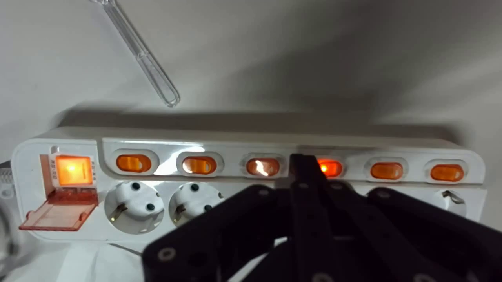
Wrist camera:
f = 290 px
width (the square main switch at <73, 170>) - 23 mm
